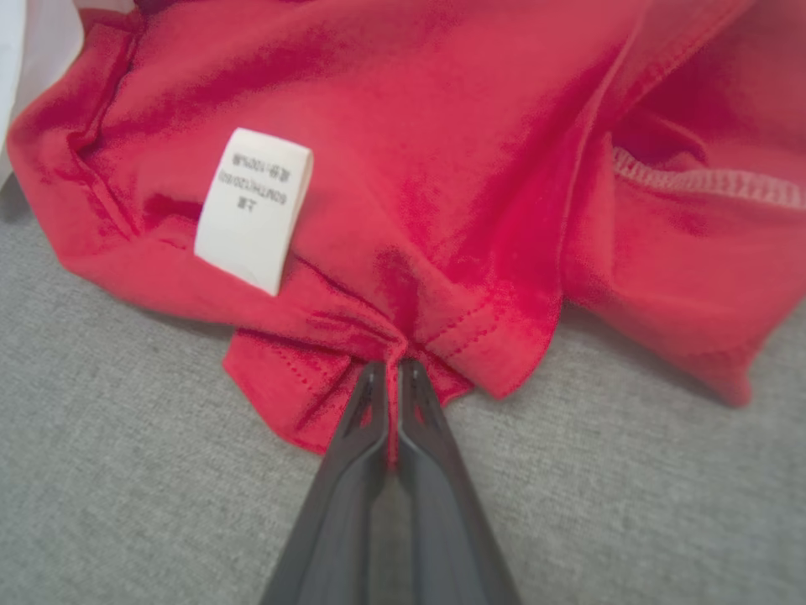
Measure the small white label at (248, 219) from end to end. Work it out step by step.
Actual size ≈ 3.1 cm
Endpoints: (233, 274), (272, 136)
Size in pixels = √((272 − 233)² + (274 − 136)²) = 143 px
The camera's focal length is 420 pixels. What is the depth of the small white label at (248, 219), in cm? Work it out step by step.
Depth = focal length × actual size ÷ size in pixels = 420 × 3.1 ÷ 143 = 9.1 cm
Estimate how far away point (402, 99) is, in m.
0.11
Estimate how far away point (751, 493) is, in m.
0.07
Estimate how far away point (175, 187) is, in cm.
11.6
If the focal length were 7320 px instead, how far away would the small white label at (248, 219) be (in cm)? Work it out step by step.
Depth = focal length × actual size ÷ size in pixels = 7320 × 3.1 ÷ 143 = 158.7 cm
